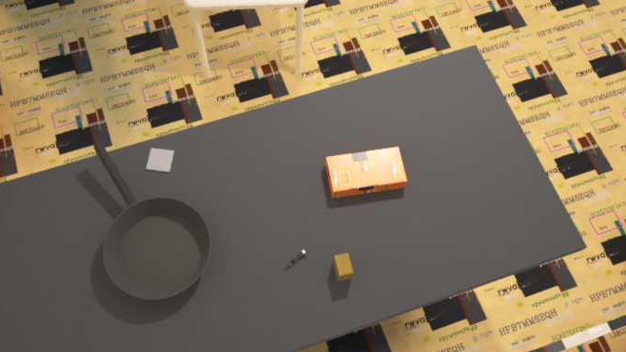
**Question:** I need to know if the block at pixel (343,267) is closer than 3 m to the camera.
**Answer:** yes

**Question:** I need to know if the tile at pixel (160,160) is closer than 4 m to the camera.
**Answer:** yes

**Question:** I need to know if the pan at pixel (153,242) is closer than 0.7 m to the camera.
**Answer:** no

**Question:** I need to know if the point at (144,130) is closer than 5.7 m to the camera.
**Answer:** yes

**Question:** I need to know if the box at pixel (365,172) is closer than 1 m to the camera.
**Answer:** no

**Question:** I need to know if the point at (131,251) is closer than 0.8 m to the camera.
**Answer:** no

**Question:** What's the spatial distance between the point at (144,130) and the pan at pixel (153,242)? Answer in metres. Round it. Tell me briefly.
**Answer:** roughly 1.1 m

